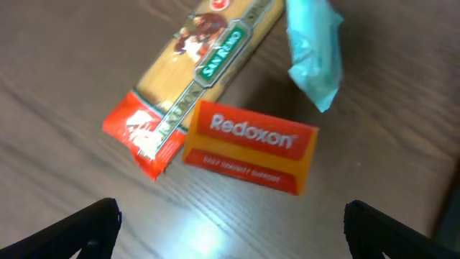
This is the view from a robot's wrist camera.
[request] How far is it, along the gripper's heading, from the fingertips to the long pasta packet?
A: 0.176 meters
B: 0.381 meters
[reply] A
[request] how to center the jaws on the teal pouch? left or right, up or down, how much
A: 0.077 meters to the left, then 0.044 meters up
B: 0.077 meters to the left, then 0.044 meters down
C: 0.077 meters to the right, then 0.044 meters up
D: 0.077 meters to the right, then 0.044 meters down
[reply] C
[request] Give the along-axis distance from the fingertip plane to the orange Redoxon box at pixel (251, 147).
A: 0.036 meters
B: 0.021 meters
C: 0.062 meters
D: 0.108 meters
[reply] A
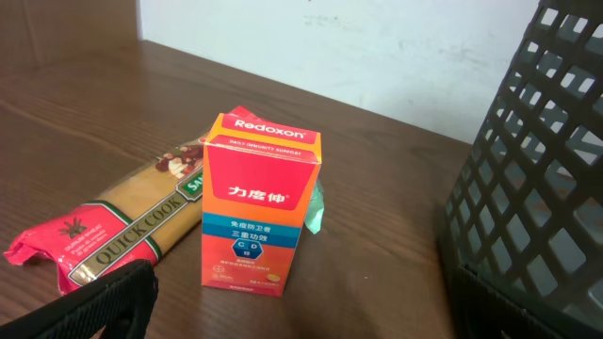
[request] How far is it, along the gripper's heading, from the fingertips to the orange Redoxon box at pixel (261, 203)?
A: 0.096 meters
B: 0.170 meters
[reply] A
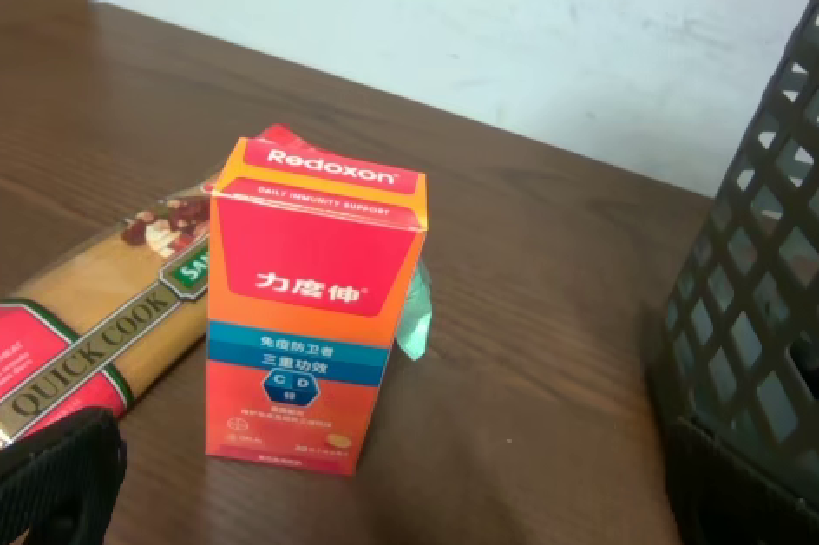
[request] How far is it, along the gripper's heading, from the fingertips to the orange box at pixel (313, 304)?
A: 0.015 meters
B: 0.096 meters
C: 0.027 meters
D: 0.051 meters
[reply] B
